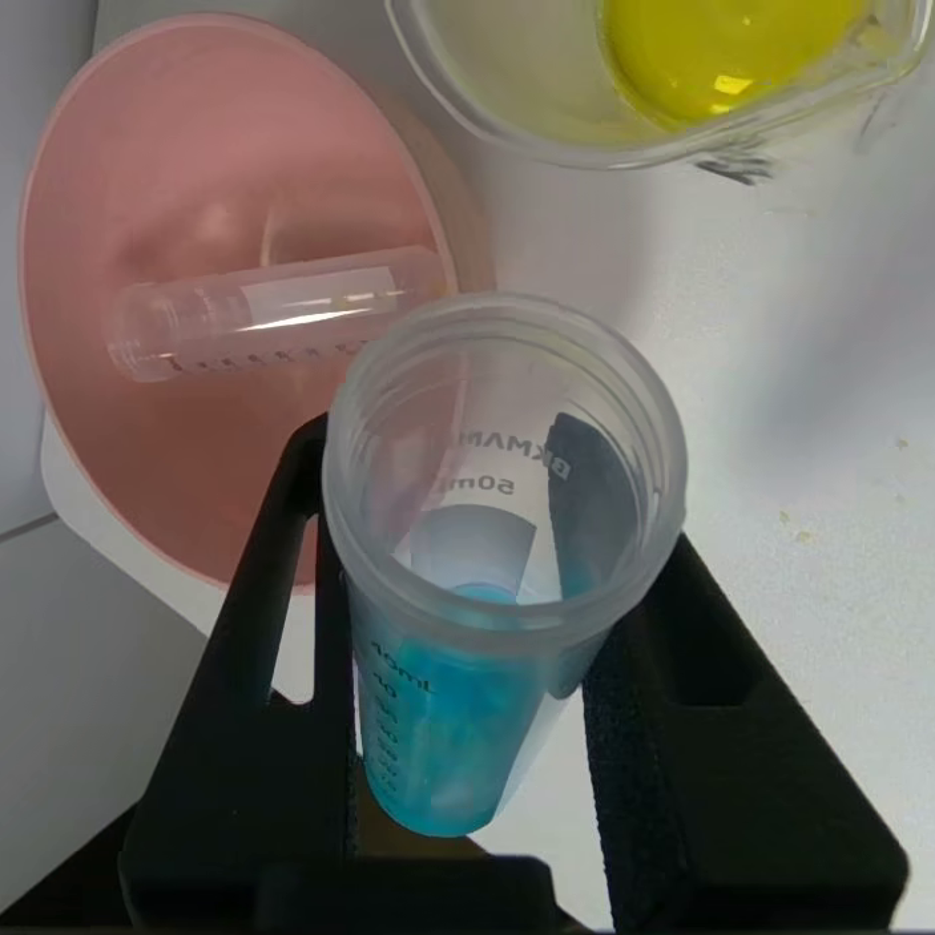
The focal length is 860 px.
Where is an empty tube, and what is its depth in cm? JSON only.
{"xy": [274, 314], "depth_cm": 24.9}
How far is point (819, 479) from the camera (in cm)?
22.9
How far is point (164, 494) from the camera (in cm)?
27.1
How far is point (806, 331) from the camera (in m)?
0.22
